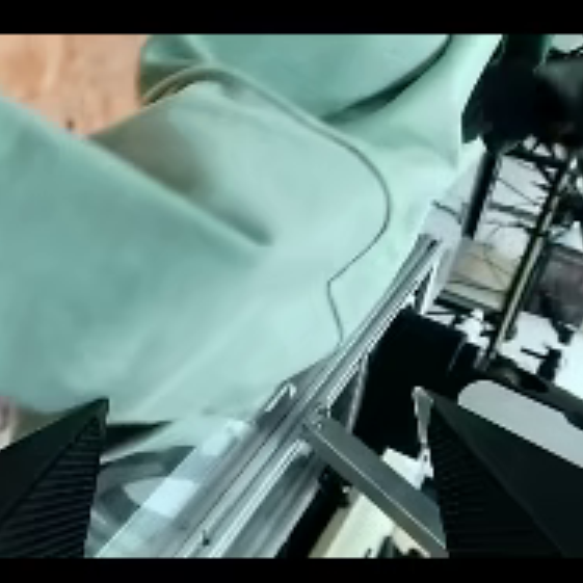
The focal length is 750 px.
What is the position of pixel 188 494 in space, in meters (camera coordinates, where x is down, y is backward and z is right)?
(0.130, -0.474, -0.066)

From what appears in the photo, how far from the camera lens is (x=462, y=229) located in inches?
44.74

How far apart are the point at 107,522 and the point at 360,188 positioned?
0.24 metres

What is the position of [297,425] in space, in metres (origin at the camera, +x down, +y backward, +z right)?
(0.108, -0.600, 0.005)

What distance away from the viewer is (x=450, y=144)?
0.31 meters

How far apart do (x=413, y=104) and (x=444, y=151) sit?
0.077 feet

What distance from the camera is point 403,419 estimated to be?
0.74 m

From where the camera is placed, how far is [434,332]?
0.74 meters

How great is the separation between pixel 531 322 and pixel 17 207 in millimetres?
3541

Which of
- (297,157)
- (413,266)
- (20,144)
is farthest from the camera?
(413,266)

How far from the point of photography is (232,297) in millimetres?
188

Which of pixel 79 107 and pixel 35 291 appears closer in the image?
pixel 35 291

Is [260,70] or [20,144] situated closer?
[20,144]

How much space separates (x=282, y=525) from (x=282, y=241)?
52.2 cm

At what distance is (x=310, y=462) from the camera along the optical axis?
0.71 m

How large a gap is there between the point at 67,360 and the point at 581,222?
2721 mm

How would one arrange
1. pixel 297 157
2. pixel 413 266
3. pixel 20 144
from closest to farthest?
pixel 20 144 < pixel 297 157 < pixel 413 266

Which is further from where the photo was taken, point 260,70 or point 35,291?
point 260,70

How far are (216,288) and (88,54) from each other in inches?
5.99

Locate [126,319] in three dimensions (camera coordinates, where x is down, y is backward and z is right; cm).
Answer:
(0.7, -17.3, -3.8)

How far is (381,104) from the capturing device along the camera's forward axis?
0.31 metres

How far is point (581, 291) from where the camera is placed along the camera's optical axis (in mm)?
3230

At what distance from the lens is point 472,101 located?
82.7cm
